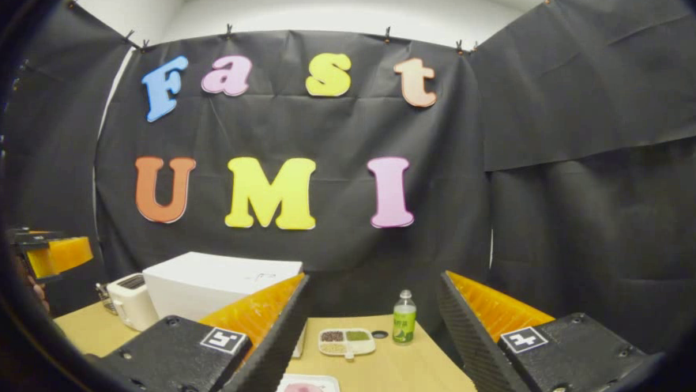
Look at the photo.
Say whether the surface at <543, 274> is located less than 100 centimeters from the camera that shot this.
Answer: yes
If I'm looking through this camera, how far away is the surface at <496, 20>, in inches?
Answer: about 47.6 inches
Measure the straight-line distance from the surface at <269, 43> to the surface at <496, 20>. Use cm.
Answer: about 167.2 centimeters
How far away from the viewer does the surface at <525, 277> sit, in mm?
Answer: about 696 millimeters
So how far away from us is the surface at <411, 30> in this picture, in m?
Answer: about 1.091 meters
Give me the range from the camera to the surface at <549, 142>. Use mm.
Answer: about 637 millimeters
